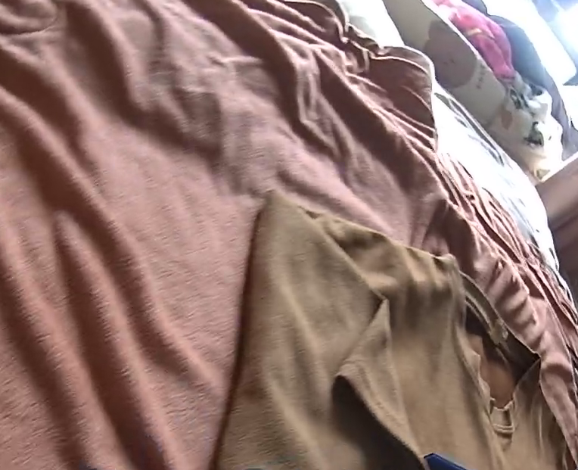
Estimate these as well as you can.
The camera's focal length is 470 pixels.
- I'm trying to figure out if the surface at (414, 92) or the surface at (102, 256) is closer to the camera. Which? Answer in JSON.
- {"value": "surface at (102, 256)"}
- Is the separation between the surface at (288, 157) and the camera under 20 centimetres? Answer in JSON.
- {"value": false}
- how far the surface at (102, 256) from the surface at (288, 157)
(in centimeters) Answer in JSON.
- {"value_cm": 18.9}
- How far does the surface at (293, 128) sit from the surface at (293, 355)? (in centimeters) Answer in JSON.
- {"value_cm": 21.1}
- Is the surface at (293, 128) nearer to the point the photo was taken from than the surface at (293, 355)? Answer in JSON.
- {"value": false}
- Does the surface at (303, 76) lie farther from the camera than the surface at (20, 15)? Answer in JSON.
- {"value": true}
- How far is the surface at (414, 92) from the surface at (303, 76)? (in centimeters) Answer in JSON.
- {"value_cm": 24.9}
